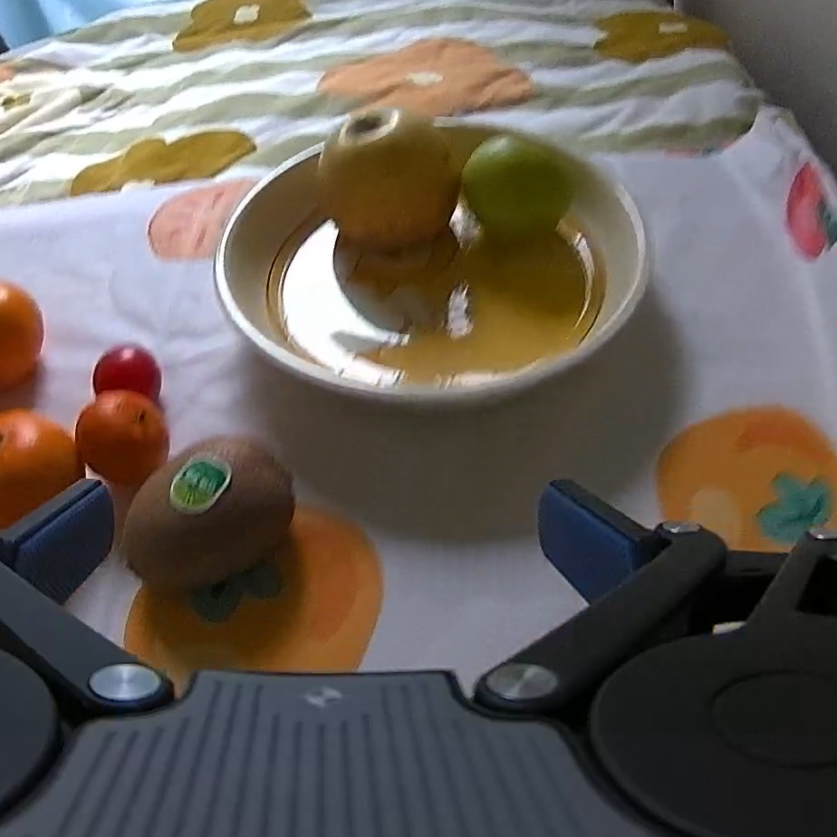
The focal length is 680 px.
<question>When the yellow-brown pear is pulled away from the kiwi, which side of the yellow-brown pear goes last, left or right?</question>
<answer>left</answer>
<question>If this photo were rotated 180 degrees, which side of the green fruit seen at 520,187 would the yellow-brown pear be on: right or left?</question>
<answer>right</answer>
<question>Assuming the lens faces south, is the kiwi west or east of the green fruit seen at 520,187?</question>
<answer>east</answer>
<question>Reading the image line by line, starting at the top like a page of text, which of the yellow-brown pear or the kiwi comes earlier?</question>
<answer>the yellow-brown pear</answer>
